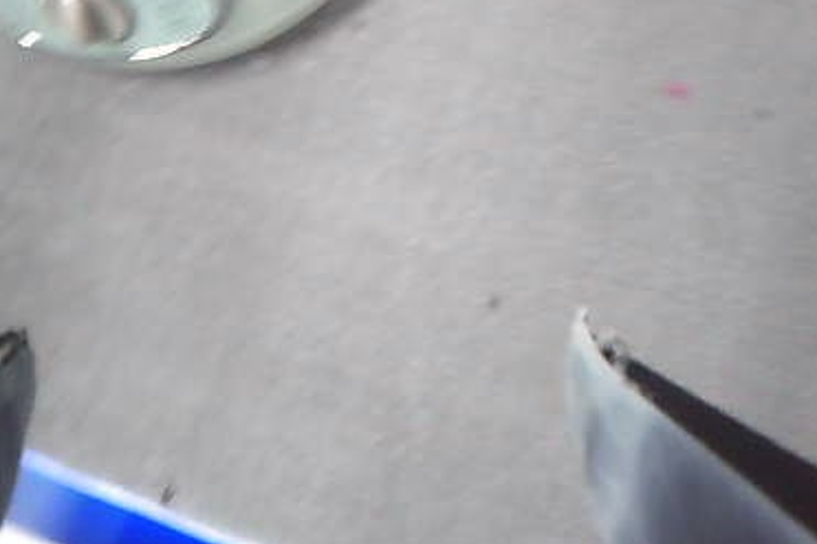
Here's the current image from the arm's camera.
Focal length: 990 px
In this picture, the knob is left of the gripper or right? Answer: Easy: left.
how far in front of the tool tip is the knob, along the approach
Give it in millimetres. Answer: Around 319 millimeters to go.
